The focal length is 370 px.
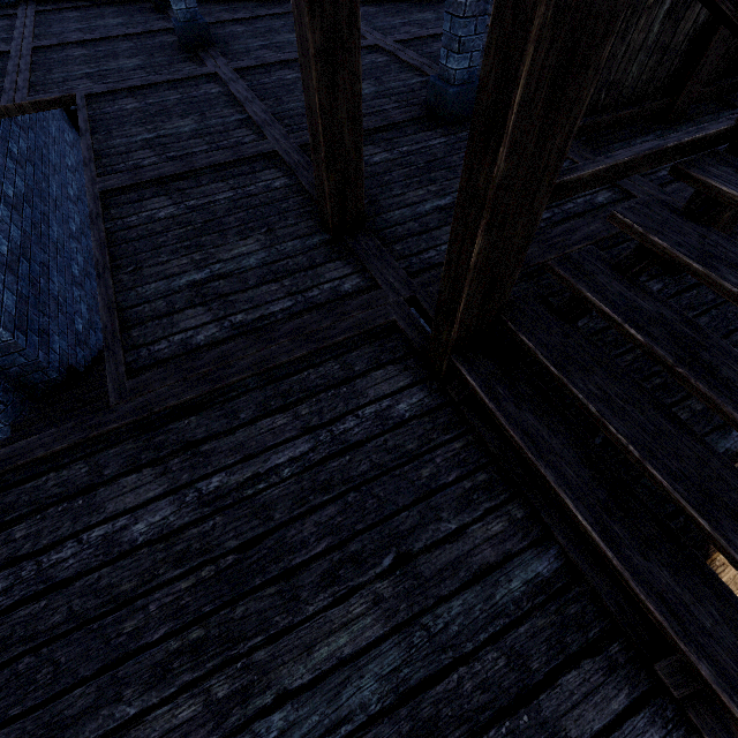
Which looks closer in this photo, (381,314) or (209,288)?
(381,314)

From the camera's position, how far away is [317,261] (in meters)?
3.26

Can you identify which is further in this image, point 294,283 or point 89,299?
point 89,299

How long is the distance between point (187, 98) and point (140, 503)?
5940 millimetres

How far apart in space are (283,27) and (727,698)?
1066 cm

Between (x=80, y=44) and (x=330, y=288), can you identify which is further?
(x=80, y=44)

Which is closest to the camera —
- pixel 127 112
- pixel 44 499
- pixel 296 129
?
pixel 44 499

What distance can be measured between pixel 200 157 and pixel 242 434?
3.70 metres

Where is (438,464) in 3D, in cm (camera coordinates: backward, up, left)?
(-218, -56, -41)

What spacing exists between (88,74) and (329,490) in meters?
8.08

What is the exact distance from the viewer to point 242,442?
7.46 ft

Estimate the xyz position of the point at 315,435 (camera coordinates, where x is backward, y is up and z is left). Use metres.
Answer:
(-2.29, -0.41, 0.33)

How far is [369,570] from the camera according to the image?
1863 mm

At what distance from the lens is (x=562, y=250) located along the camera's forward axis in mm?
3244

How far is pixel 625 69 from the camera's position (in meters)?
3.96

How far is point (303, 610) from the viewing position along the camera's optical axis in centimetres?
177

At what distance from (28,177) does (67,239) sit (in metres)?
1.07

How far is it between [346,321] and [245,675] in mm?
2109

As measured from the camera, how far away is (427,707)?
156 centimetres

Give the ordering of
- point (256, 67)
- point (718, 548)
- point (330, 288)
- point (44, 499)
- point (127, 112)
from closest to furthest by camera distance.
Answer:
point (718, 548) < point (44, 499) < point (330, 288) < point (127, 112) < point (256, 67)

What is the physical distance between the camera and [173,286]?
309cm

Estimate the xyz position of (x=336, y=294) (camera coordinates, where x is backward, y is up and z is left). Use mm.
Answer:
(-3010, 607, 268)

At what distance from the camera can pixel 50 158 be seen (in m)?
7.85
